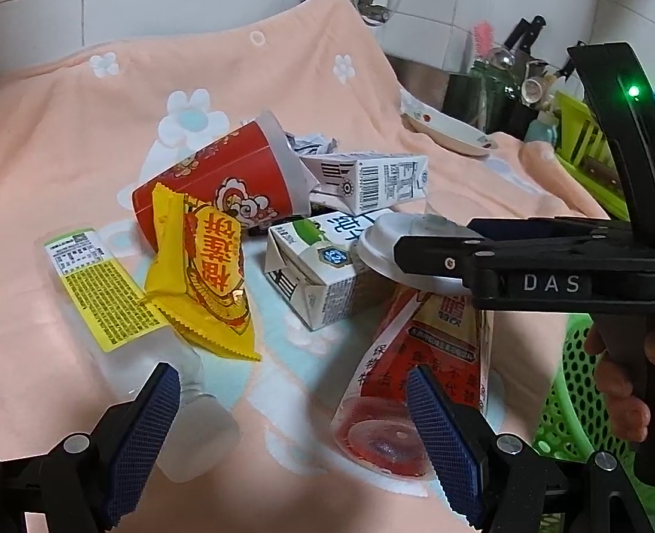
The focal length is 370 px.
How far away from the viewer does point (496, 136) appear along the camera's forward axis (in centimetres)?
64.5

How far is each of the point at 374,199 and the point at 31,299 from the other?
0.872 feet

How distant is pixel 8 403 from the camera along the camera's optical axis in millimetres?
140

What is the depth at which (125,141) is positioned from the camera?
0.365m

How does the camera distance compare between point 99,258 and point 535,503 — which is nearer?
point 535,503

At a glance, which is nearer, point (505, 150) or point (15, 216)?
point (15, 216)

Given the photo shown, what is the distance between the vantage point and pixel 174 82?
39.3 cm

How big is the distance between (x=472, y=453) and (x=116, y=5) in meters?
0.500

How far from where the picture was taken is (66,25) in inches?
10.45

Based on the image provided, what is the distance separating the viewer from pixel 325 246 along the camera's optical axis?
23.6cm

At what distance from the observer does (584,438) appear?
0.232 meters

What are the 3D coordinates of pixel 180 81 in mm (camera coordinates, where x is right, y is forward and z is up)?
(-182, 400, 237)

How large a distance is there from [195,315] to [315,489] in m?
0.106

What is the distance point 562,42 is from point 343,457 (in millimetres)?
983

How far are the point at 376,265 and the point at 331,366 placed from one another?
0.066 m

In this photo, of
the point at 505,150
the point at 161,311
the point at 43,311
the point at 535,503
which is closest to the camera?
the point at 535,503

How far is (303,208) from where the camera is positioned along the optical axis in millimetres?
255

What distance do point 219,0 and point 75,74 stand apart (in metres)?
0.233

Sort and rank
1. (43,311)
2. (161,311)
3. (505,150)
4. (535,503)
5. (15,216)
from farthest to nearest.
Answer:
(505,150) > (15,216) > (43,311) > (161,311) > (535,503)

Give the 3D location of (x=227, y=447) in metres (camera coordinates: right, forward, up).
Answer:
(-0.042, 0.143, -0.079)

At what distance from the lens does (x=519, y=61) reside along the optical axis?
0.720m

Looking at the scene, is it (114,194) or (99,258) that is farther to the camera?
(114,194)

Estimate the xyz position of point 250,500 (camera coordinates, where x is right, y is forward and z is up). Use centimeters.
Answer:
(-3.3, 14.4, -10.9)
